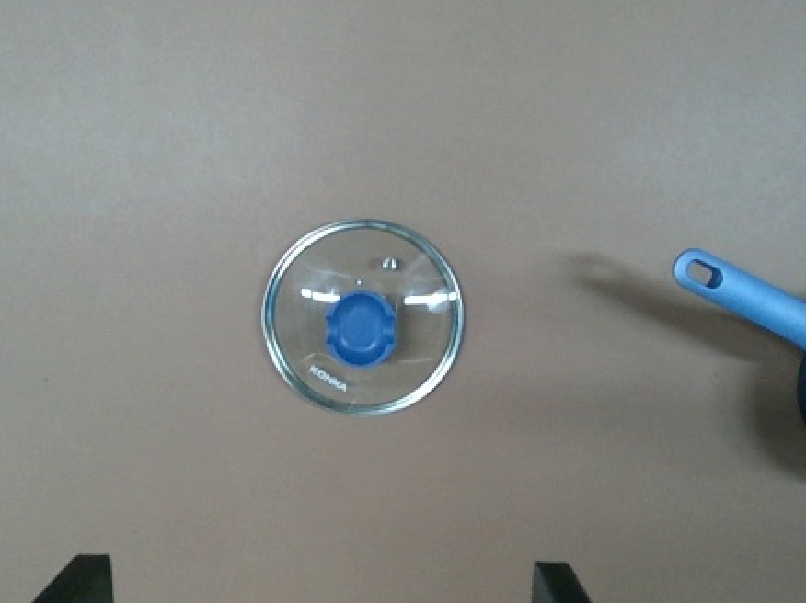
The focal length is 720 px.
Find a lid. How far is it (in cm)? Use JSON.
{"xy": [365, 311], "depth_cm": 56.7}
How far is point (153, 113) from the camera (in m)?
0.59
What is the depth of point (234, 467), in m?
0.65
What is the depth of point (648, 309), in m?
0.62
